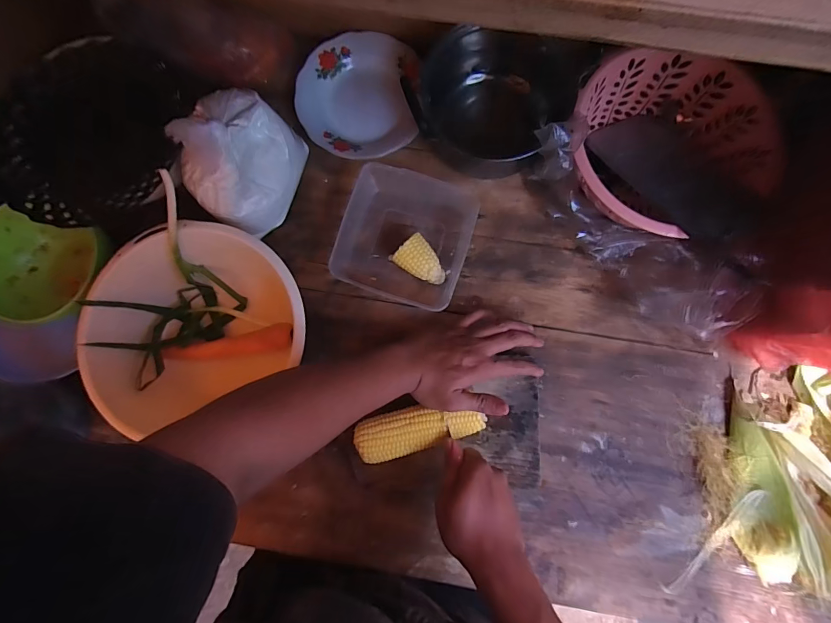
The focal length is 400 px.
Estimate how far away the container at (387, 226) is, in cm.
52.4
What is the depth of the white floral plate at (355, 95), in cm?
55.6
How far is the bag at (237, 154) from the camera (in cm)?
47.8
